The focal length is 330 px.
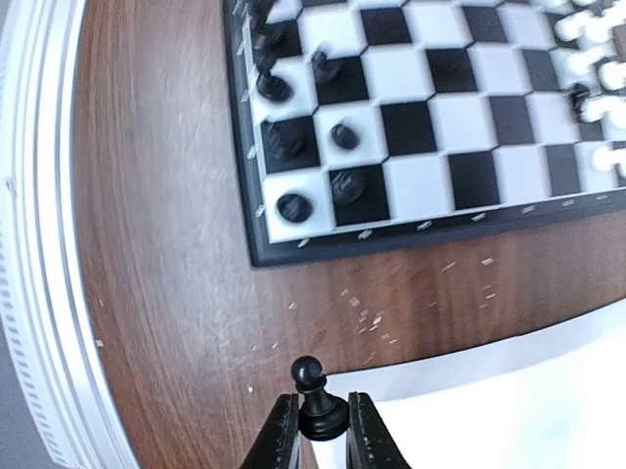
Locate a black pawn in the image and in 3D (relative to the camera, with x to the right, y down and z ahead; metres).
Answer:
(313, 396), at (-0.001, 0.043, 0.080)

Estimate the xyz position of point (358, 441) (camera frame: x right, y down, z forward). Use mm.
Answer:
(10, 50, 68)

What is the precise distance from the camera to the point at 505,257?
0.592ft

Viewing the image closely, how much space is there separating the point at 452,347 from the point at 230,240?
0.15 m

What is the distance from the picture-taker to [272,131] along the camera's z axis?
0.549ft

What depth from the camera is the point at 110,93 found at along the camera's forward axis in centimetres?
19.0

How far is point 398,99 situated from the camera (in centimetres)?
16.3

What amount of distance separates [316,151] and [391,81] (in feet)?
0.19

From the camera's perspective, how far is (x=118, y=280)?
196mm

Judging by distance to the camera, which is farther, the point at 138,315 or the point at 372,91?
the point at 138,315

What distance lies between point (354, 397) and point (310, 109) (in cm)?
13.8

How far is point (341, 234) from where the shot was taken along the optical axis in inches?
6.67

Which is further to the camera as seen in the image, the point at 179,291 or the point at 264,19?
the point at 179,291

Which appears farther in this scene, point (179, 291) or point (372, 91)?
point (179, 291)

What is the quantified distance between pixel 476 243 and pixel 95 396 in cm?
30.3

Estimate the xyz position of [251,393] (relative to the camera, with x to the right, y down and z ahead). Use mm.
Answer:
(-43, 104, 194)

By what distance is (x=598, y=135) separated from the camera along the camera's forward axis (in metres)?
0.15

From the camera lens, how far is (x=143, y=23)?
18.6cm
